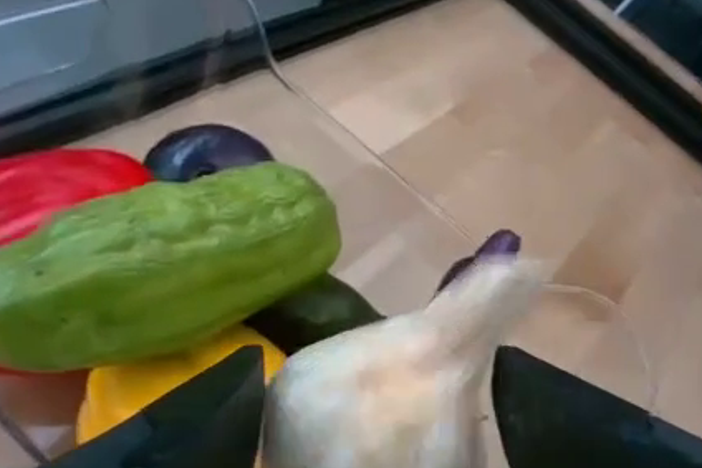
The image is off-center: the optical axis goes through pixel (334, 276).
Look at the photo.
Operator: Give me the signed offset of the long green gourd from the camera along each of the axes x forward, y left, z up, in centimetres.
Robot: (12.9, 4.9, 0.1)
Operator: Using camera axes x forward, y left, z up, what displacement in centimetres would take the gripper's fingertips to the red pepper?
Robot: (6.3, 11.6, 4.5)
